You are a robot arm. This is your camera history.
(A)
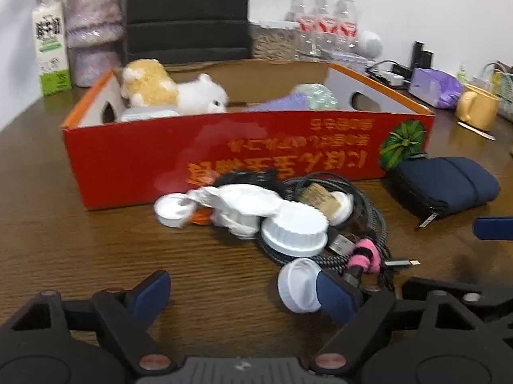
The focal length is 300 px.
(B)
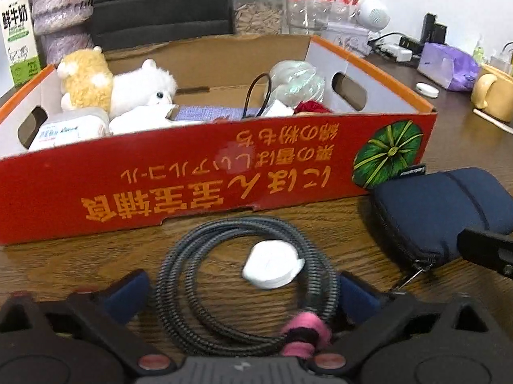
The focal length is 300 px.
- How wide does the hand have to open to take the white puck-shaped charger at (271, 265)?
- about 2.8 cm
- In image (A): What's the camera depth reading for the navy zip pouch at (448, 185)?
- about 22.4 cm
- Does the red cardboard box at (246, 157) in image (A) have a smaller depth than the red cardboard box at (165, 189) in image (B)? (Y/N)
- N
